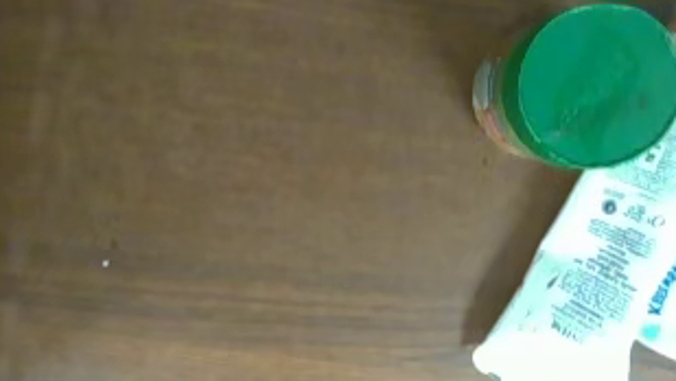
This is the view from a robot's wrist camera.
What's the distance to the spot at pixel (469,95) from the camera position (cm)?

About 36.5 centimetres.

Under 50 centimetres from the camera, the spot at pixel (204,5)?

Yes.

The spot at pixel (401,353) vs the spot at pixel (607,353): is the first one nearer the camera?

No.

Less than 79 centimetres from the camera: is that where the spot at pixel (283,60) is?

Yes.

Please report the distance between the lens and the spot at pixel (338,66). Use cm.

About 36.2 centimetres.

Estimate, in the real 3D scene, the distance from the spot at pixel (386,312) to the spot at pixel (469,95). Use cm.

About 12.0 centimetres.

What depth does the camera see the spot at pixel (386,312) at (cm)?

About 37.6 centimetres.

